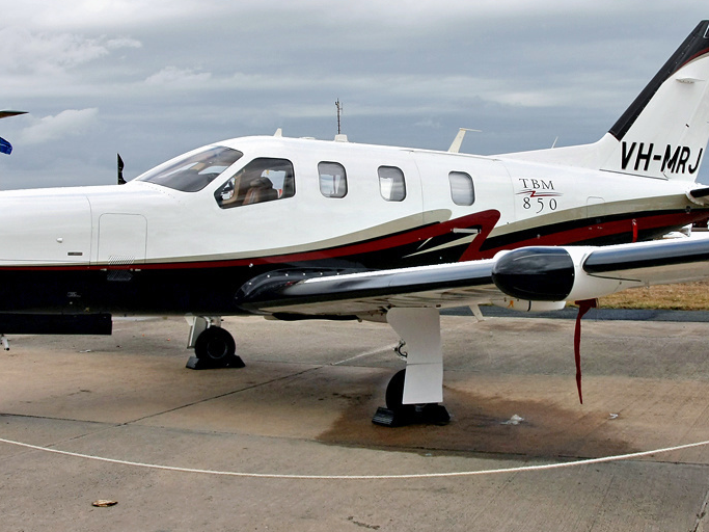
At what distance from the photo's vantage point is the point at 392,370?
34.8 feet

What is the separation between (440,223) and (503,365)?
275cm

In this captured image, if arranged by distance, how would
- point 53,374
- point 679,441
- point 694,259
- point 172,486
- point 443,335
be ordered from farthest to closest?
1. point 443,335
2. point 53,374
3. point 679,441
4. point 172,486
5. point 694,259

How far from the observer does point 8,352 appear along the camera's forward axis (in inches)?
469

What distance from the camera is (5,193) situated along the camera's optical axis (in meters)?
7.84

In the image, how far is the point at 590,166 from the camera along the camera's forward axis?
1096cm

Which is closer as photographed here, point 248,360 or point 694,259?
point 694,259

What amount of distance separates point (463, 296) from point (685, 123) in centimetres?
615

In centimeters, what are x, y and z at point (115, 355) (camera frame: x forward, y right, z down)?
(1189, -332, 125)

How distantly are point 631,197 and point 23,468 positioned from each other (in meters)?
7.37

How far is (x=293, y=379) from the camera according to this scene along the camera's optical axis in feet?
33.0

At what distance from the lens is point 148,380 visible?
10.0 metres

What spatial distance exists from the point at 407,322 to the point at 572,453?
1.85m

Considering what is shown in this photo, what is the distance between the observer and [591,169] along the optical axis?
1068 cm

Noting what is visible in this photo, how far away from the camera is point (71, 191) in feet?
26.0

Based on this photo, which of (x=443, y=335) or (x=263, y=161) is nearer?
(x=263, y=161)

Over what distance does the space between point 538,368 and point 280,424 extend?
406 cm

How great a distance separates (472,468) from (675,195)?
565cm

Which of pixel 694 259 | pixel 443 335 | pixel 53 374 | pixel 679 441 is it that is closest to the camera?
pixel 694 259

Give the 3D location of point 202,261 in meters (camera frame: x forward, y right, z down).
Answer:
(8.02, -1.43, -0.05)

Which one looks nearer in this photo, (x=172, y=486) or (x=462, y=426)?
(x=172, y=486)

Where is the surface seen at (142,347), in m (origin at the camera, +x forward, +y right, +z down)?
(12.73, -3.16, 1.21)

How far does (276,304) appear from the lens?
25.3 feet
